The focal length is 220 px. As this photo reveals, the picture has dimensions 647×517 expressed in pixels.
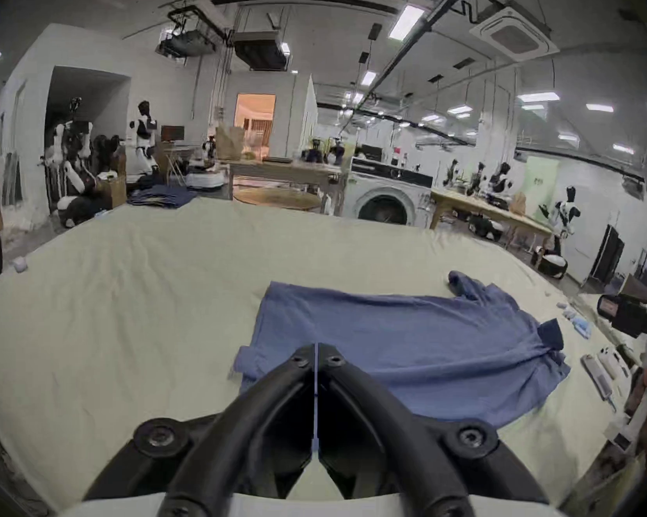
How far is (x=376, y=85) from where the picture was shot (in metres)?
5.760

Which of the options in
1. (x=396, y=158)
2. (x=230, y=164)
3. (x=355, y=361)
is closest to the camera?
(x=355, y=361)

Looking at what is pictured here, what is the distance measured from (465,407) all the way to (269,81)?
6799 mm

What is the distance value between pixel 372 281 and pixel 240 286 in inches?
11.45

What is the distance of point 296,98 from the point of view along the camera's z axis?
4904 millimetres

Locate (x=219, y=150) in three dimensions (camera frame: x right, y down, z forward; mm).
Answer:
(-695, -723, 1271)

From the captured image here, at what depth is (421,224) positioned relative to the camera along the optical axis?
4.811 ft

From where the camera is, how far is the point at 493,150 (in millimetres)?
4558

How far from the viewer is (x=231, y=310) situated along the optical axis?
340mm

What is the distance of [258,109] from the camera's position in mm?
5220

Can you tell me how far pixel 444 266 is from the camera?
649 millimetres

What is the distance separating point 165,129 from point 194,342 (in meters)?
5.331

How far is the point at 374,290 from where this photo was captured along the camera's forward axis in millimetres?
471

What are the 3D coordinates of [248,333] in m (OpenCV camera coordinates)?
(-0.110, 0.113, 0.306)

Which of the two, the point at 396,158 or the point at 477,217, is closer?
the point at 396,158

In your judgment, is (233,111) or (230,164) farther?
(233,111)

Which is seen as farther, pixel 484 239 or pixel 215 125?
pixel 215 125

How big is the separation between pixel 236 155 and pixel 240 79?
5.480 m

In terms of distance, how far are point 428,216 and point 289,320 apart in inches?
57.10

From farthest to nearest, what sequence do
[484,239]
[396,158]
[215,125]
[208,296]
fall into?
[215,125], [484,239], [396,158], [208,296]

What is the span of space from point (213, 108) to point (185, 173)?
101.36 inches

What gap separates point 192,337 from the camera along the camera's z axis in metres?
0.271

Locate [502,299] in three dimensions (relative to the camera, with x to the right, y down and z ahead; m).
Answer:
(0.467, 0.113, 0.456)
